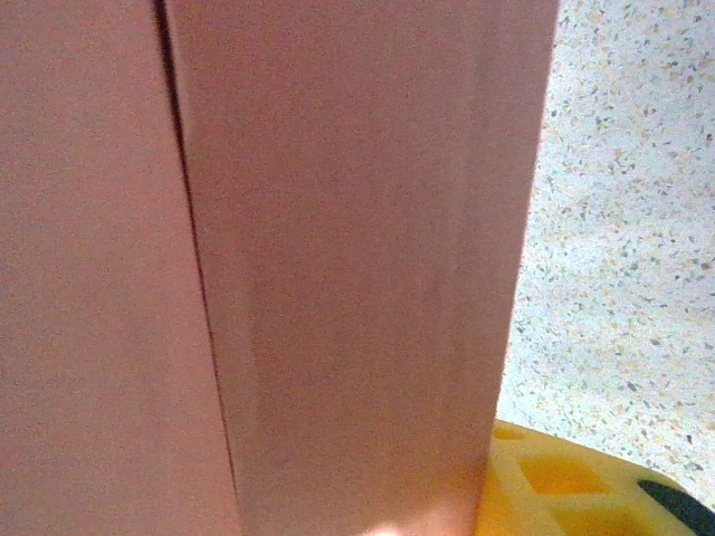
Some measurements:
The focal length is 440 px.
Input: Where along the depth axis is the spot at (683, 373), counting from the camera? Answer in a sentence.
Output: The spot at (683, 373) sits about 0.187m away.
Input: Is the spot at (331, 181) farther from the camera than the spot at (564, 240), or is it the other way around? Answer in a sentence.
Output: I think the spot at (564, 240).
Input: Which one is more in the foreground, the spot at (673, 74) or the spot at (619, 411)? Tell me briefly.
Output: Going with the spot at (673, 74).
Input: Distance of the spot at (629, 77) from the lens? Answer in a sentence.
Output: I'd say 0.192m.
